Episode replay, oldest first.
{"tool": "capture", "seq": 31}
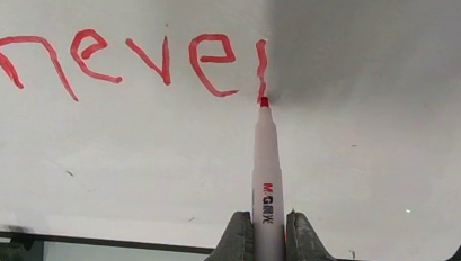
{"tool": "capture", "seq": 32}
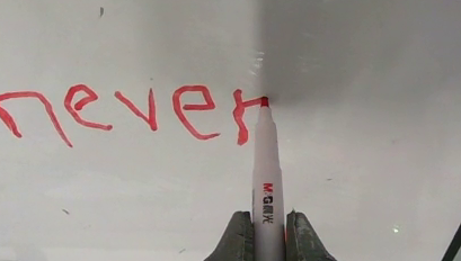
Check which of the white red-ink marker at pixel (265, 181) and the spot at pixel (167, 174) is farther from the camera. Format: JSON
{"answer": "spot at pixel (167, 174)"}
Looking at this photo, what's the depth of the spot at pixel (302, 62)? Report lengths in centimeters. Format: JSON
{"answer_cm": 17.5}
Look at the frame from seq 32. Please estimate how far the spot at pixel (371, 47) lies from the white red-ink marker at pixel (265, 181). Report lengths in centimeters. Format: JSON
{"answer_cm": 6.2}
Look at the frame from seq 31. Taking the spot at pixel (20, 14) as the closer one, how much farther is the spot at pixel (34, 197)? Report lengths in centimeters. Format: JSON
{"answer_cm": 7.5}
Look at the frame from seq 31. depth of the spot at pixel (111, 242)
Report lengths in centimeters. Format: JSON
{"answer_cm": 27.3}
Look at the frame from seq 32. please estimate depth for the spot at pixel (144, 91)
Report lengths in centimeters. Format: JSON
{"answer_cm": 19.3}
